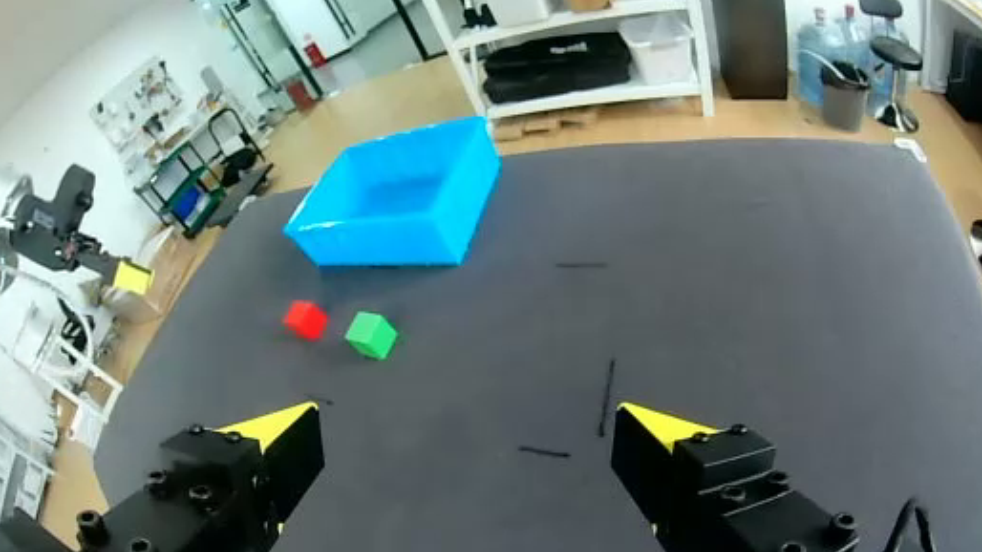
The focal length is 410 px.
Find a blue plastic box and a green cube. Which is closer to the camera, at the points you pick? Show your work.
Blue plastic box: at (398, 199), depth ≈ 53.1 cm
Green cube: at (369, 333), depth ≈ 35.2 cm
Compare the depths: 35.2 < 53.1
Answer: green cube
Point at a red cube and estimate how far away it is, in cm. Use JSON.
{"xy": [304, 321], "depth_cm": 40.6}
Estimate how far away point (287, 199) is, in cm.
69.8
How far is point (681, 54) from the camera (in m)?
1.380
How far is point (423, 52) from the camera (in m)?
3.275
